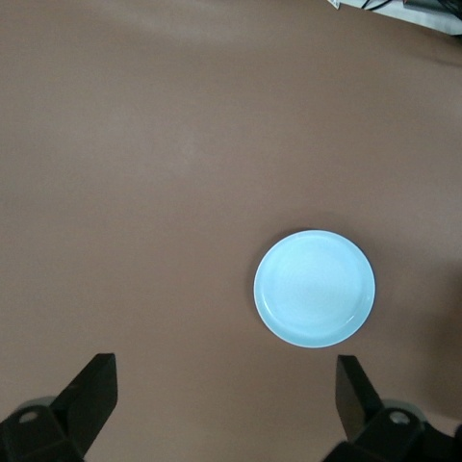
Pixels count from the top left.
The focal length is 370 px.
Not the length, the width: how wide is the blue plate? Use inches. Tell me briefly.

Approximately 7.3 inches.

